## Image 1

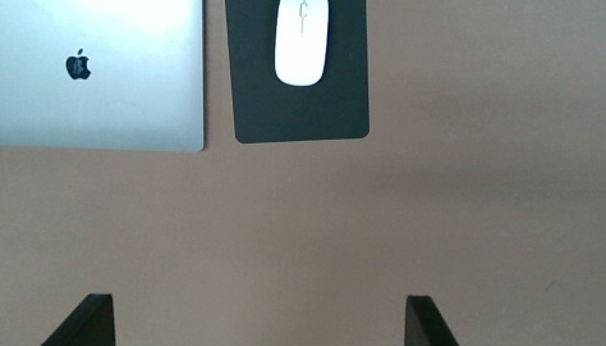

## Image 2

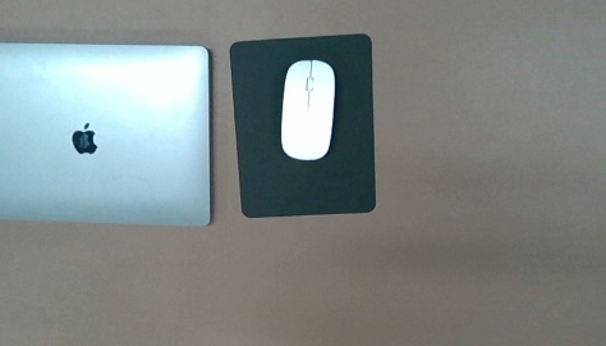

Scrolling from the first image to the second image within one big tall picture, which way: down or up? up
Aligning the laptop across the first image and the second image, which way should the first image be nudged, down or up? down
